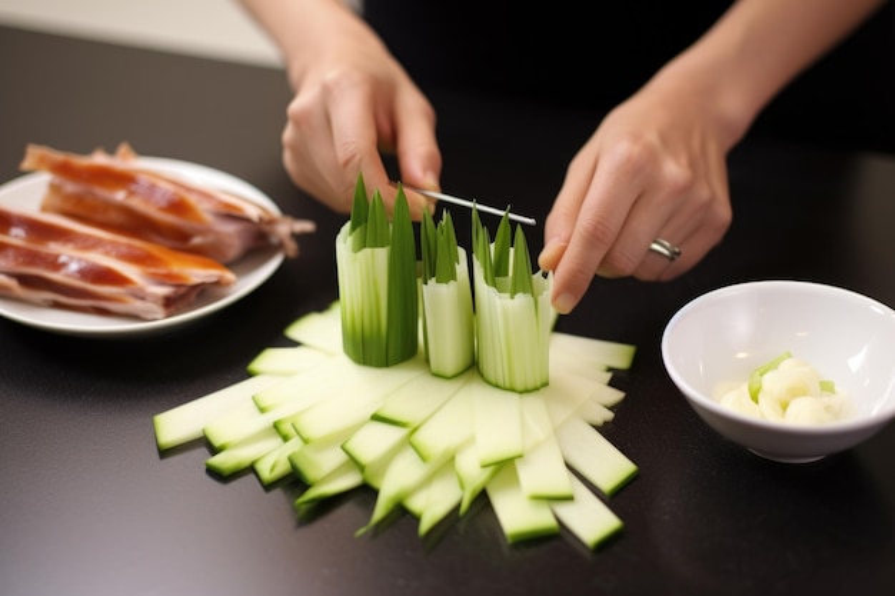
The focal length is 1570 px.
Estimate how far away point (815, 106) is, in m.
1.149
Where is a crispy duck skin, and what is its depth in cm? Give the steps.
Location: (157, 205)
Opposite edges: (20, 165), (298, 247)
Size in the image = √((298 - 20)² + (247 - 165)²) = 290 px
Real size ≈ 18.0 cm
Distance = focal length · real size / size in the image = 1570 · 18.0 / 290 = 97.4 cm
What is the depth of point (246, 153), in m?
1.141
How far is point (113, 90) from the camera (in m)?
1.259
